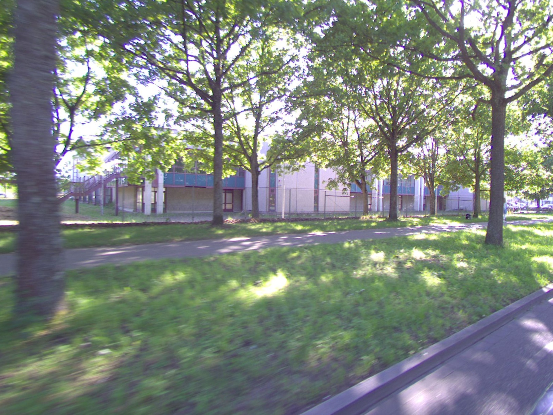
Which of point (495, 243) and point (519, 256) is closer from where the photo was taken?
point (519, 256)

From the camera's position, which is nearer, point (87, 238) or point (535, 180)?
point (87, 238)

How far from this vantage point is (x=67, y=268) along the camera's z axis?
601cm

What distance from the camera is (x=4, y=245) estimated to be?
325 inches

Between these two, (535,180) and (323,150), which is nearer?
(323,150)

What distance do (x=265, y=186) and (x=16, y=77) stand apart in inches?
1291

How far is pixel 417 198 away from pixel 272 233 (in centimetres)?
5127

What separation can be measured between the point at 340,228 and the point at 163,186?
2336 centimetres

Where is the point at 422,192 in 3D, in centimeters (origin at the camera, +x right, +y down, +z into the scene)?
(2430, -245, 5806)

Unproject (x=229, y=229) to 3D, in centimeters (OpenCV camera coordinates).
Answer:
(-165, 74, 1259)

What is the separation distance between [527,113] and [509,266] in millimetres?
13655

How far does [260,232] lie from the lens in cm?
1203

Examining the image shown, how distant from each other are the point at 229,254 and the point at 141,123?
1343cm

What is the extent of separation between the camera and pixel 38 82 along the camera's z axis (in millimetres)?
3340

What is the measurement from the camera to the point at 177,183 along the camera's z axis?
115ft

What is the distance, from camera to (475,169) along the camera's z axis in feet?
95.7

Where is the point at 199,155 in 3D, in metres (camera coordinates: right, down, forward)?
(-4.51, -2.90, 20.64)

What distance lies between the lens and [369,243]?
1015cm

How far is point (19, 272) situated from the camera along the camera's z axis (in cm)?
586

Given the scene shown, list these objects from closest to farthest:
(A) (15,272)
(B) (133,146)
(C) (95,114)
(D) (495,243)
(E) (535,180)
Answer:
(A) (15,272)
(D) (495,243)
(C) (95,114)
(B) (133,146)
(E) (535,180)

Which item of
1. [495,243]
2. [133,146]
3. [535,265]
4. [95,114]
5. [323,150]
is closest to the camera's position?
[535,265]

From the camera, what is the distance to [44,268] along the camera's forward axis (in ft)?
20.1

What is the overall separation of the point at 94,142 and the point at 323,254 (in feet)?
47.1
